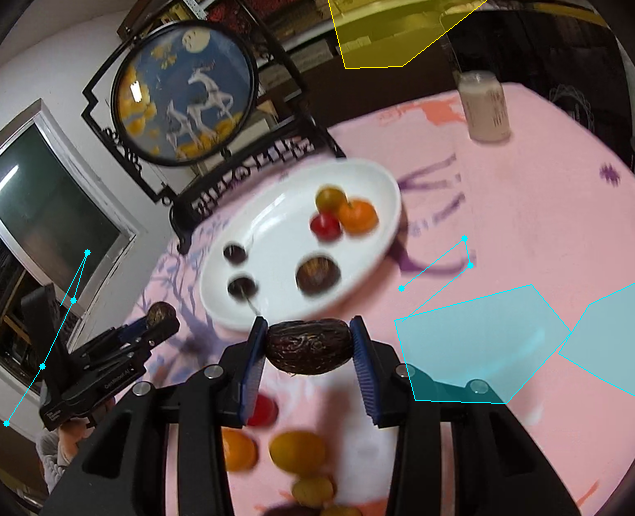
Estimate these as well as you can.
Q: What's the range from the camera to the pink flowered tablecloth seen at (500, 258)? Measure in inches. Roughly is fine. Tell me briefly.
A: Depth: 6in.
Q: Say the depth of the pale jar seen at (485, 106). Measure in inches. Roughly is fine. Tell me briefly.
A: Estimated at 9in.
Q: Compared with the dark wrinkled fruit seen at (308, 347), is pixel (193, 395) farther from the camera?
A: nope
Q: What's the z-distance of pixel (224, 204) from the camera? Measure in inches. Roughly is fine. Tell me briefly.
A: 21in.
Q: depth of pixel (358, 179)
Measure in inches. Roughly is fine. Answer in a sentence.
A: The depth is 12in.
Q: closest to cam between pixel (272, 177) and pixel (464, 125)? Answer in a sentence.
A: Pixel (464, 125) is closer.
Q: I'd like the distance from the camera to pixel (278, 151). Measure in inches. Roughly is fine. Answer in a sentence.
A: It's roughly 18in from the lens.
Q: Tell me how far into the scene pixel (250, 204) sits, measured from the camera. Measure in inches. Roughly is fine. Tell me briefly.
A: 15in or so.
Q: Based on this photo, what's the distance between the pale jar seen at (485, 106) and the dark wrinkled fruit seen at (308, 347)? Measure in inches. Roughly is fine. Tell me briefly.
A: Just about 13in.
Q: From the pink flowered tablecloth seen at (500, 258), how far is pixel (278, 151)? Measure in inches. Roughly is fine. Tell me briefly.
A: About 17in, straight-line.
